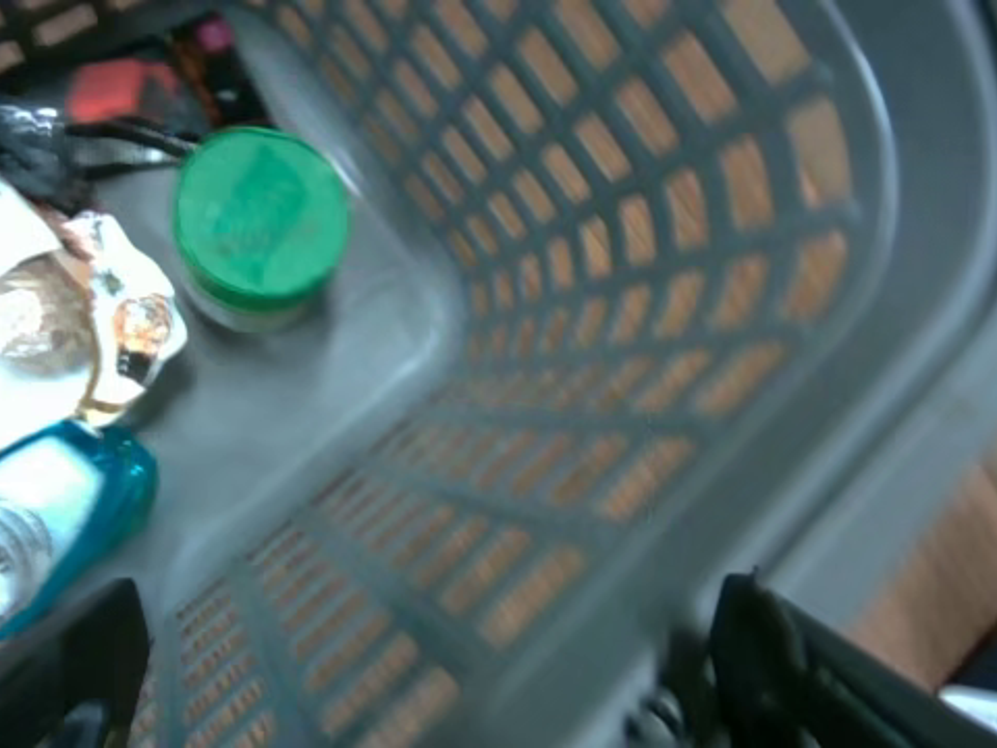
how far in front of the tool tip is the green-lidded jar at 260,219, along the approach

about 18 cm

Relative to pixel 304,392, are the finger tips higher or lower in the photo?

lower

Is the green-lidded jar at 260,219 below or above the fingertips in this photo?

above

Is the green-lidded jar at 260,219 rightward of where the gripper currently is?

no

